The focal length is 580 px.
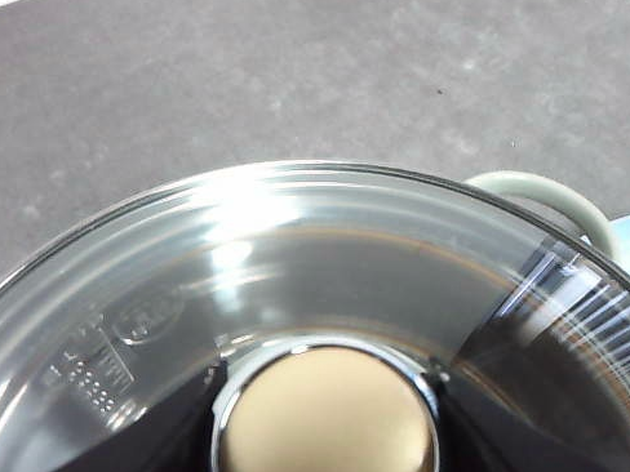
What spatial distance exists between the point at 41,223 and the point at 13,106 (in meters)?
0.120

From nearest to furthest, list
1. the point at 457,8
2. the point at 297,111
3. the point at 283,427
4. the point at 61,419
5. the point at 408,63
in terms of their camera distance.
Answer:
1. the point at 283,427
2. the point at 61,419
3. the point at 297,111
4. the point at 408,63
5. the point at 457,8

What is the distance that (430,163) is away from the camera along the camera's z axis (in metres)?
0.410

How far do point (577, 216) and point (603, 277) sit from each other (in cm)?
4.6

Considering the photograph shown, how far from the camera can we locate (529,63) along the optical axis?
1.542 feet

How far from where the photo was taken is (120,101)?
1.464 feet

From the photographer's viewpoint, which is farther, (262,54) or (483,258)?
(262,54)

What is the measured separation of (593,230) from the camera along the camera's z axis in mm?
231

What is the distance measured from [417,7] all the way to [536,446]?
0.486m

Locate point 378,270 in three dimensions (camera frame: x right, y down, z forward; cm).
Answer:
(2.3, 1.2, 20.8)

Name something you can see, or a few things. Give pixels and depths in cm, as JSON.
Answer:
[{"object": "lid", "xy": [329, 248], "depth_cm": 20.8}, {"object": "round knob", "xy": [328, 455], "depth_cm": 9.8}]

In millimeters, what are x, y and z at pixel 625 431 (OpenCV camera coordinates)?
(98, 62, 182)

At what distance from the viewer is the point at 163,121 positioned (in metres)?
0.433

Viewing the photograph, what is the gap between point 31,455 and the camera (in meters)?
0.175

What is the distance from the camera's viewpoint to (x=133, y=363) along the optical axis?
0.194 meters

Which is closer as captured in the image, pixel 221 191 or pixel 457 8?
pixel 221 191

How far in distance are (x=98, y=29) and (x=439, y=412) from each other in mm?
484

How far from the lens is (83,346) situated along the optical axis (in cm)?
18.9
